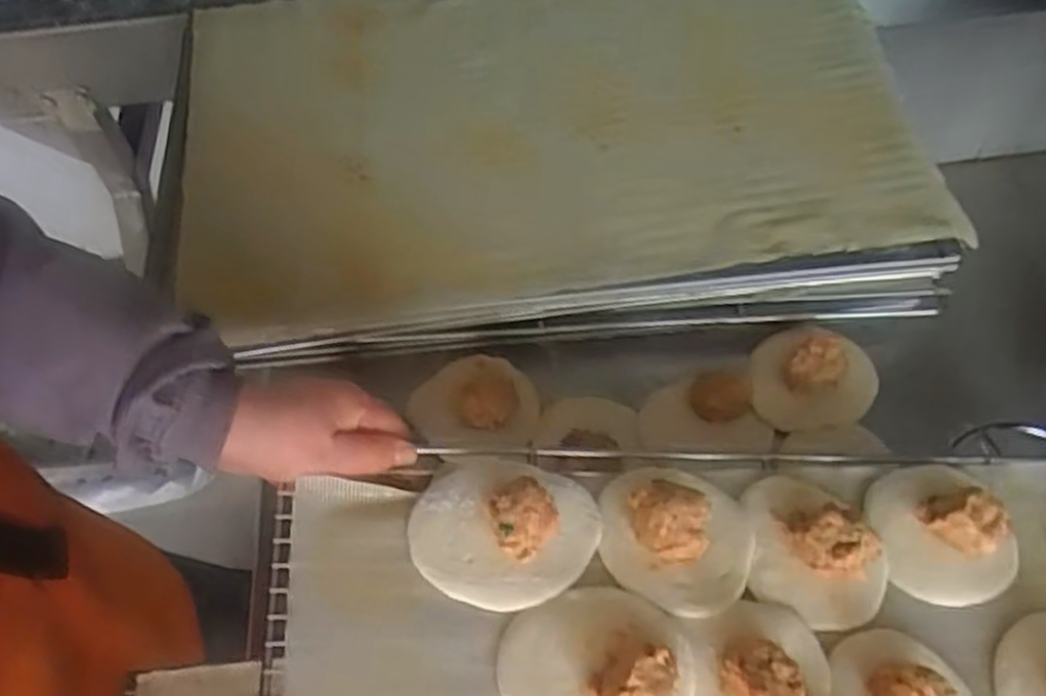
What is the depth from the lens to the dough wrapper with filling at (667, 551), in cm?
46.3
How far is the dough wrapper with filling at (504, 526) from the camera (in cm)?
45.4
